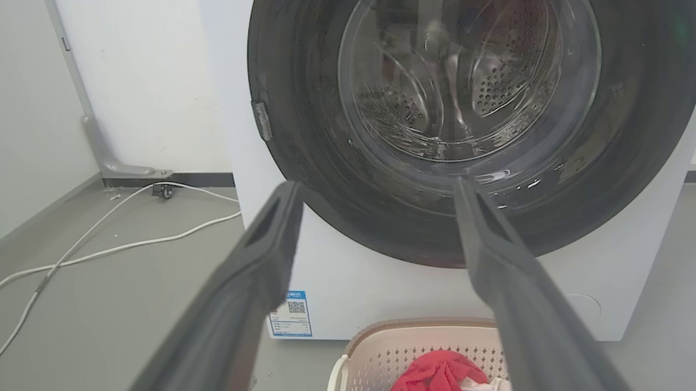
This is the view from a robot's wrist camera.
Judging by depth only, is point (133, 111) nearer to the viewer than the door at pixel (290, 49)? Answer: no
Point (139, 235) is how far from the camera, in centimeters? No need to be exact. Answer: around 108 centimeters
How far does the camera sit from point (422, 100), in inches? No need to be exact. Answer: around 19 inches
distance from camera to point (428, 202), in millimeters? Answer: around 491 millimeters
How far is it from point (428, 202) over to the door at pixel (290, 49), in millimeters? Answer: around 249 millimeters
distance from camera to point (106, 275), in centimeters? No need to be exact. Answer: around 96 centimeters
